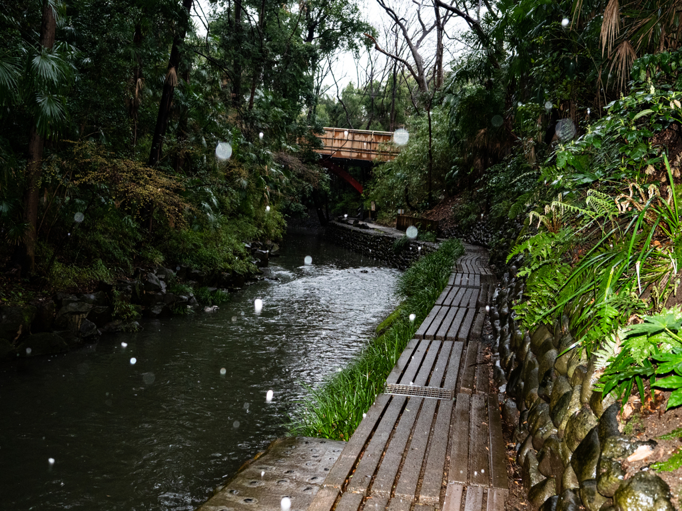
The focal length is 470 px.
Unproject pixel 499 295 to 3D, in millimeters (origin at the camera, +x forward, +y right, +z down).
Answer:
(6059, 2045, 510)

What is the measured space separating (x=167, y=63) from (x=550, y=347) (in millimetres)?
9917

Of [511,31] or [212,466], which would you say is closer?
[212,466]

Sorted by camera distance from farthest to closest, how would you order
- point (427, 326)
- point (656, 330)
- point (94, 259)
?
1. point (94, 259)
2. point (427, 326)
3. point (656, 330)

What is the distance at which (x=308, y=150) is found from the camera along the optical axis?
73.7 feet

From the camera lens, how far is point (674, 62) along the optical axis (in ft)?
10.5

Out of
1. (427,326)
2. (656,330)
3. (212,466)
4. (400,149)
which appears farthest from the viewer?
(400,149)

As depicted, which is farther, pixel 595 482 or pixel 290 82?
pixel 290 82

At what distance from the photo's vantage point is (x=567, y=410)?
2.32 metres

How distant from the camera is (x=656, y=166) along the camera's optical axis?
2.95 metres

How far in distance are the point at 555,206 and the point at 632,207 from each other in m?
1.02

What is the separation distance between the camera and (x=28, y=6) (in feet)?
24.0

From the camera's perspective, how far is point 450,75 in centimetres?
1683

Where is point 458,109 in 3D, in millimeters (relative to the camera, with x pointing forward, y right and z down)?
(13523, 3379, -4202)

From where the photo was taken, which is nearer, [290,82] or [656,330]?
[656,330]

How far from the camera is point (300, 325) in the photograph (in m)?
8.52

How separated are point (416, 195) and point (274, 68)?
10.3 metres

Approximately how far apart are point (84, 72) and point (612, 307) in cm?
920

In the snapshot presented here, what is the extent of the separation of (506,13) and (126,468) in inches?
317

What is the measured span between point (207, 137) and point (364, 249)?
10599mm

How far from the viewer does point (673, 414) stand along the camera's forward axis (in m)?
1.77

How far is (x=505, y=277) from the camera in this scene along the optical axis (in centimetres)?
677

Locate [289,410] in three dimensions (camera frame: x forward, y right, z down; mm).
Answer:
(5051, -554, 1669)
